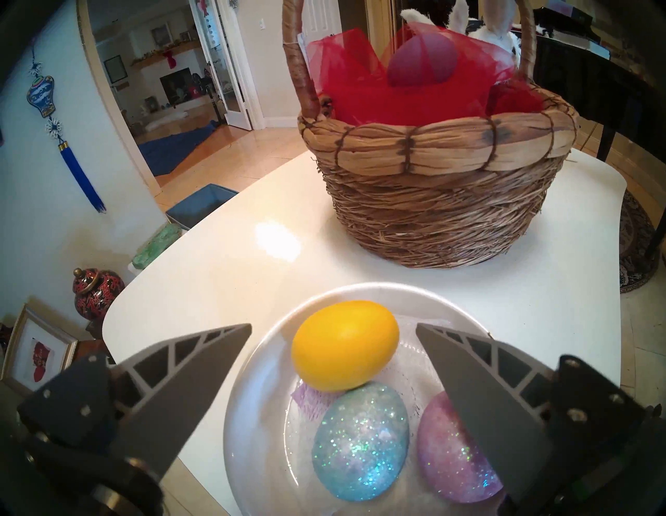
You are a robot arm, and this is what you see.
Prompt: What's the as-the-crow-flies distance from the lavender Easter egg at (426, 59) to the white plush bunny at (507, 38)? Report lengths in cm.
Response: ~13.0 centimetres

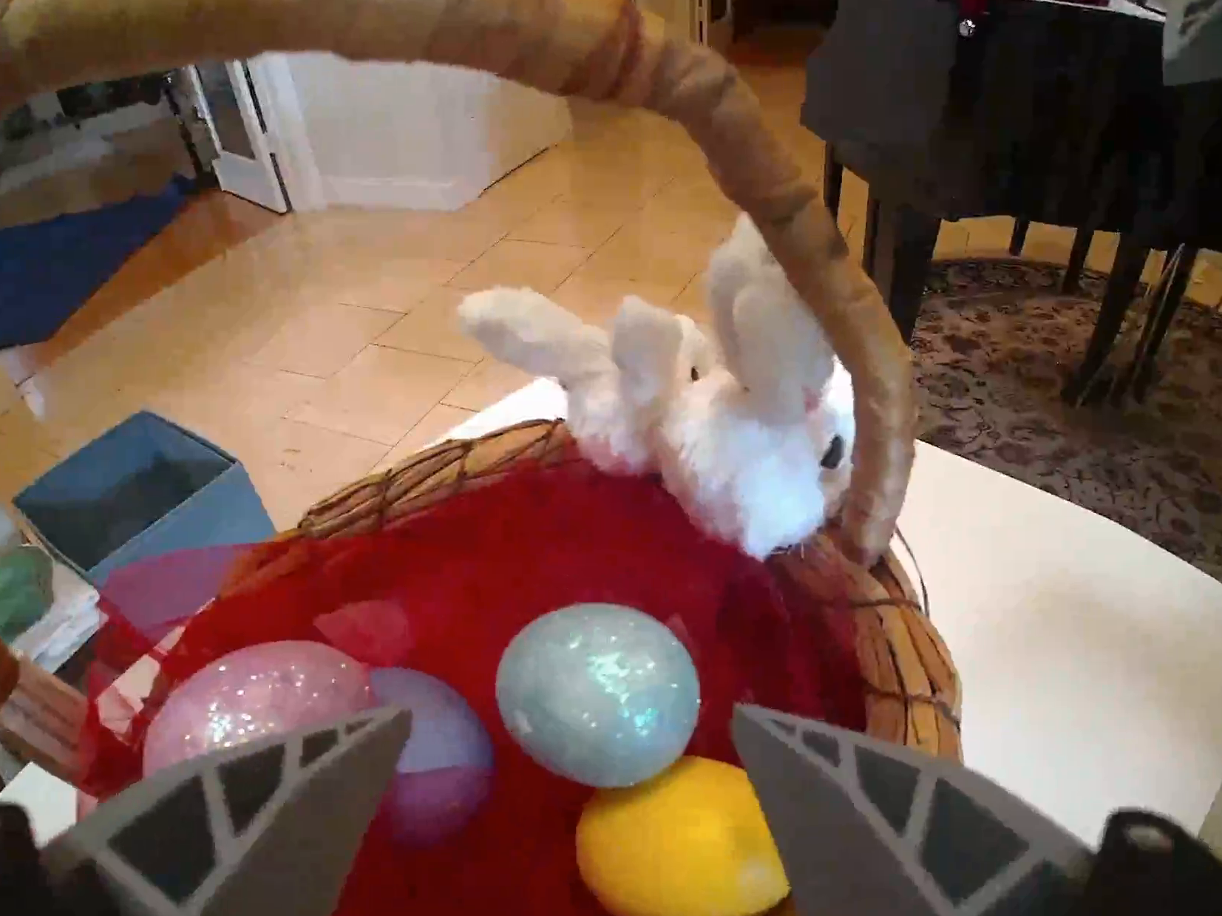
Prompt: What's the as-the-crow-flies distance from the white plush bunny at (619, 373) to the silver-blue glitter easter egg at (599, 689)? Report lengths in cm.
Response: ~10.0 centimetres

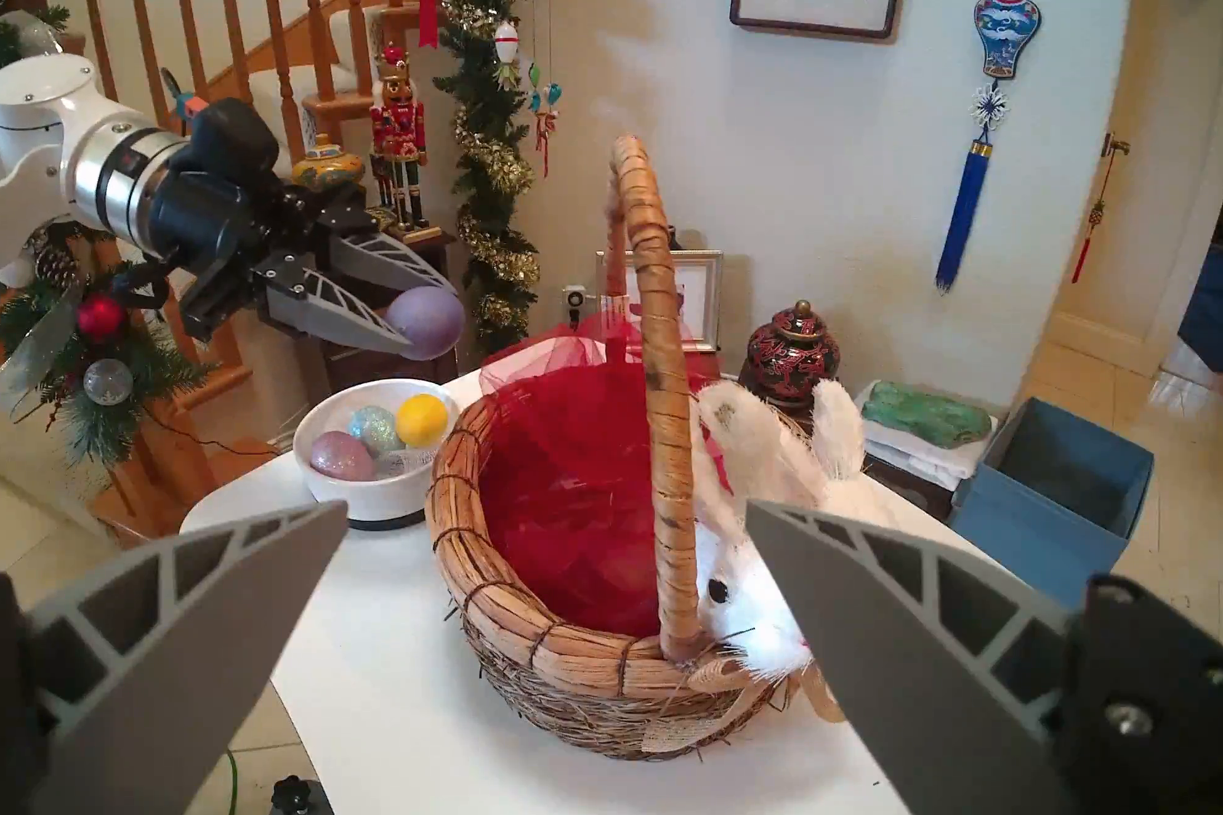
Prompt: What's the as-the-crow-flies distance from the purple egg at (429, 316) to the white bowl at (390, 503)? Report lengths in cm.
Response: ~17.1 centimetres

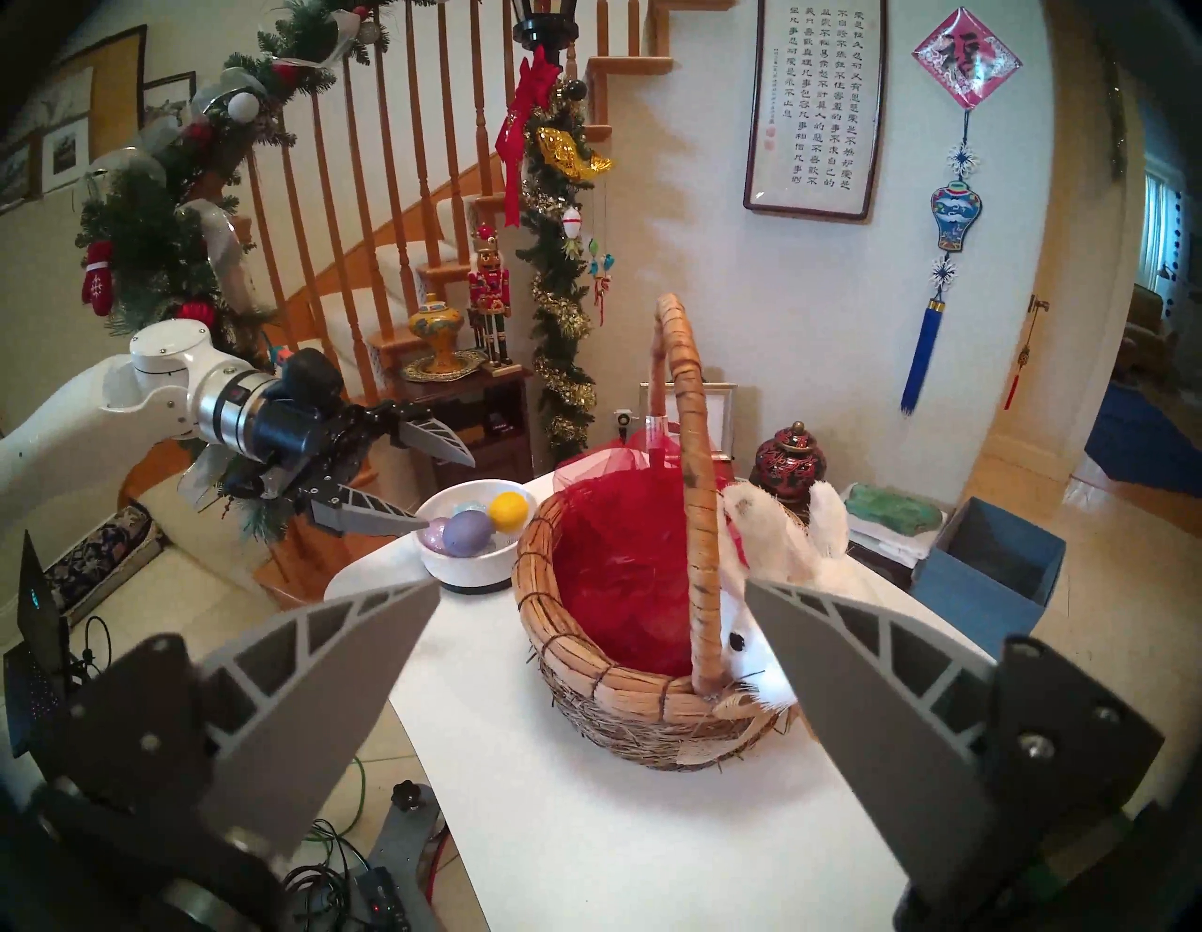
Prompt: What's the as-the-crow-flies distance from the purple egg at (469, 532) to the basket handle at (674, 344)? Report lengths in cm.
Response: ~27.3 centimetres

